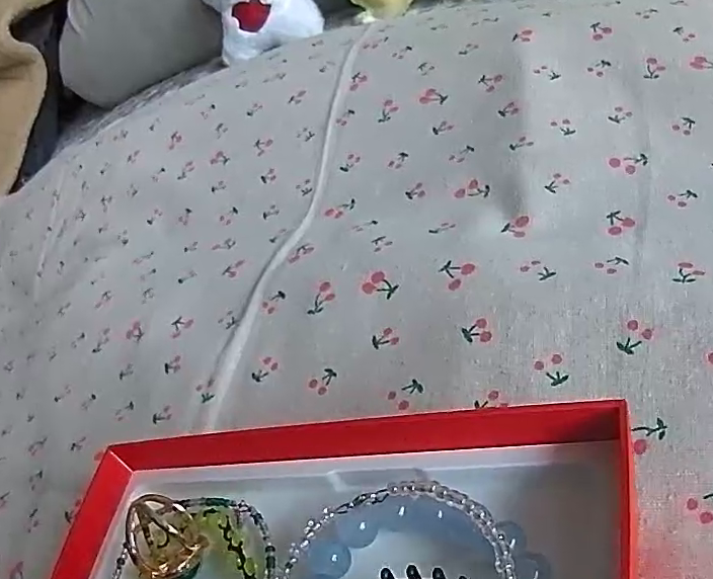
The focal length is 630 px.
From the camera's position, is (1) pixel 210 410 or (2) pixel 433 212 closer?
(1) pixel 210 410

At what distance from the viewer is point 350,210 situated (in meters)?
0.349

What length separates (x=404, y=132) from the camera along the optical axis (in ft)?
1.189

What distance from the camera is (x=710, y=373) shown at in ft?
0.606

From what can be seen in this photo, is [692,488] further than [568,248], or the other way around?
[568,248]

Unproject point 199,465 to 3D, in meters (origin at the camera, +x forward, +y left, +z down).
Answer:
(0.203, 0.055, 0.058)

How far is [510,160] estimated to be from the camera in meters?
0.302

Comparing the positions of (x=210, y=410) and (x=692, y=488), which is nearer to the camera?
(x=692, y=488)

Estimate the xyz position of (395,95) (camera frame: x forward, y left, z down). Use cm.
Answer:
(38.1, -2.2, -12.4)

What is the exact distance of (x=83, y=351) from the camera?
36.7cm

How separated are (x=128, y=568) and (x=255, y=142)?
1.024ft

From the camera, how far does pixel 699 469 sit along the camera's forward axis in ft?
0.544

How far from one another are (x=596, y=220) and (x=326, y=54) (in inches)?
10.52

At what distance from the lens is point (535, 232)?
27.0 cm

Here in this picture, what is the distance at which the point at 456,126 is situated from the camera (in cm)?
34.3

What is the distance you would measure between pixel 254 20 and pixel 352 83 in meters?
0.257

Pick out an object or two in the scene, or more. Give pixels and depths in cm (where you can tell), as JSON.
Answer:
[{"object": "blue bracelet", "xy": [328, 566]}, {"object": "box", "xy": [627, 535], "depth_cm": 11.1}]

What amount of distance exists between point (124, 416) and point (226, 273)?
9.8cm
